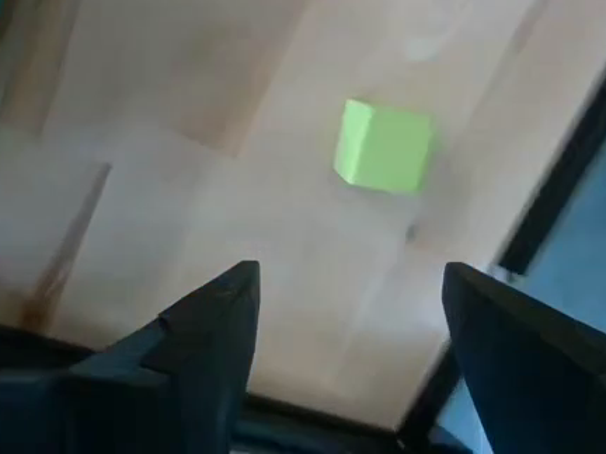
If you stood behind the lens, would the yellow-green cube at (385, 149) be on your right compared to the dark frame rail at (596, 104)?
No.

Which side edge, left or right, would the dark frame rail at (596, 104) leave the frame through if it took the longest horizontal path out?
Left.

